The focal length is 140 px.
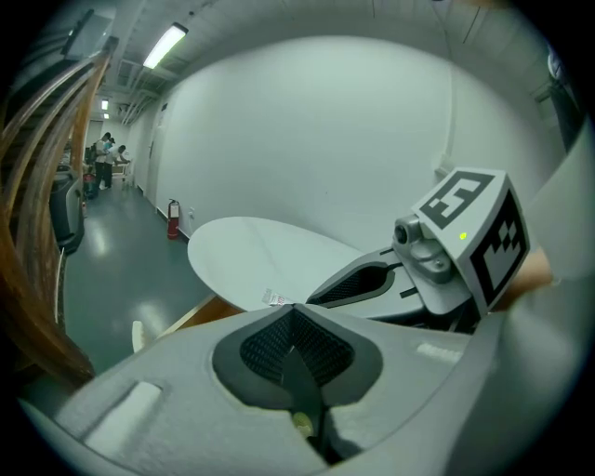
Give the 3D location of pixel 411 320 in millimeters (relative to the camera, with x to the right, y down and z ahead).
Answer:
(79, 58, 72)

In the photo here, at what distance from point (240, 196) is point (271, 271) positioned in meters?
0.791

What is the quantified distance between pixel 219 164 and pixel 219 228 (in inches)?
33.26

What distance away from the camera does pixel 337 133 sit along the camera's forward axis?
0.627 meters

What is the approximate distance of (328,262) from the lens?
45.9 centimetres

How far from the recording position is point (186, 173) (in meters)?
1.149

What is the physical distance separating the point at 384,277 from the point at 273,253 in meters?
0.312

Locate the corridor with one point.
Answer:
(116, 214)

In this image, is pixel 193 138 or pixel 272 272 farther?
pixel 193 138

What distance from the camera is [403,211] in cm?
59.1

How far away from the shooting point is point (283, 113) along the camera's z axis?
0.704 m

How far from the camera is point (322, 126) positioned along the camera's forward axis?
647mm

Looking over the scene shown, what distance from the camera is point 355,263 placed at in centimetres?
15.2

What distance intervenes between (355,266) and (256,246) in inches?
12.04

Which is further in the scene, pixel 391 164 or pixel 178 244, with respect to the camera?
pixel 178 244

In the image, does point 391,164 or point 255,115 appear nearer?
point 391,164

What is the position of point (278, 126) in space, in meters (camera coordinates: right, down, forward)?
(-0.111, -0.678, 0.733)

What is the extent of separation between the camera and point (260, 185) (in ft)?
2.799
